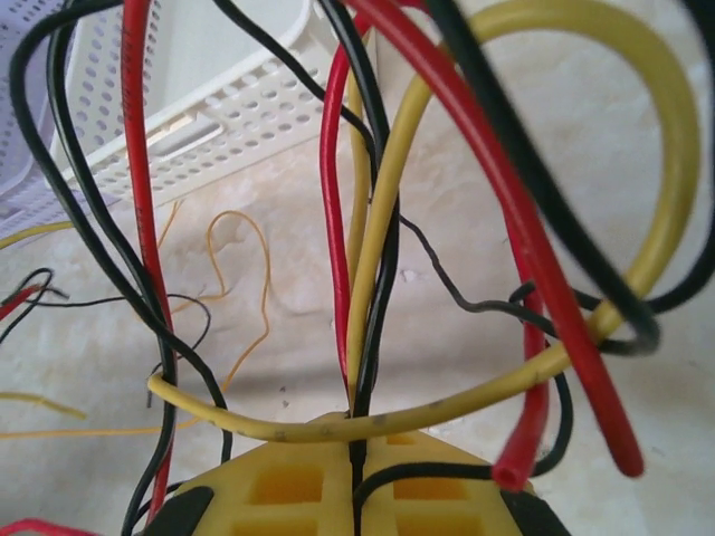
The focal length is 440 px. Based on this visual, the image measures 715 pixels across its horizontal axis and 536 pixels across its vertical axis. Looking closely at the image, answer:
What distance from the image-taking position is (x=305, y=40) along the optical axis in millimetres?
205

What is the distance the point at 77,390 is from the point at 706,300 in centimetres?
44.6

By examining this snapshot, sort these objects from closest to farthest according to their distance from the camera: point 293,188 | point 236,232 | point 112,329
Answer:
point 293,188
point 236,232
point 112,329

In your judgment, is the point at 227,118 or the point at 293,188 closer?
the point at 227,118

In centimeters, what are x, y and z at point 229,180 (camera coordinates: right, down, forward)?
(-9.8, -7.1, 33.6)

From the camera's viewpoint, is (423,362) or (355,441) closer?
(355,441)

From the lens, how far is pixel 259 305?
285 millimetres

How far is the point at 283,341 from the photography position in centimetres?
26.7

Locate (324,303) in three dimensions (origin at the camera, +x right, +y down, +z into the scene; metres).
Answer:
(-0.019, 0.018, 0.256)

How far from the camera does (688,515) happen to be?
148 mm

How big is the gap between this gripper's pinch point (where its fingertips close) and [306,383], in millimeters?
161

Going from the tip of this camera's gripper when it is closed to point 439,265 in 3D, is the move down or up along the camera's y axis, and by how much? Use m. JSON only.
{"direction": "up", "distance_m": 0.039}

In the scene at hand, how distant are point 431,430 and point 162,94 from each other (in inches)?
15.53

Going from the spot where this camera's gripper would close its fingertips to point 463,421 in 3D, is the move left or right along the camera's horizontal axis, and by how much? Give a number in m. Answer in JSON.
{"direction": "right", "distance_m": 0.047}

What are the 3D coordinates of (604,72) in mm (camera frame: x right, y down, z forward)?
(114, -93, 200)

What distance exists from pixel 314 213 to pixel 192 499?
228 millimetres

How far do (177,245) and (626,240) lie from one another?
12.21 inches

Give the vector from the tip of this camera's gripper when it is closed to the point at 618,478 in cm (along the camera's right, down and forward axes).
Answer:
(9.6, 4.1, 6.8)

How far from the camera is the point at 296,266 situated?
0.276 metres

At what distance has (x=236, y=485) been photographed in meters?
0.065

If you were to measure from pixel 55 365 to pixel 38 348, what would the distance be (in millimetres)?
47

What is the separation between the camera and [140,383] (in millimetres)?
335

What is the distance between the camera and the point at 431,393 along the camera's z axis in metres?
0.208

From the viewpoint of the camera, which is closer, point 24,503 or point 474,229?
point 474,229

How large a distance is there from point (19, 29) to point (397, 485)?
2.568 feet

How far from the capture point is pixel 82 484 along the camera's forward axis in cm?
34.5

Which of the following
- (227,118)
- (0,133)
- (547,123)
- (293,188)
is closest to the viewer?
(547,123)
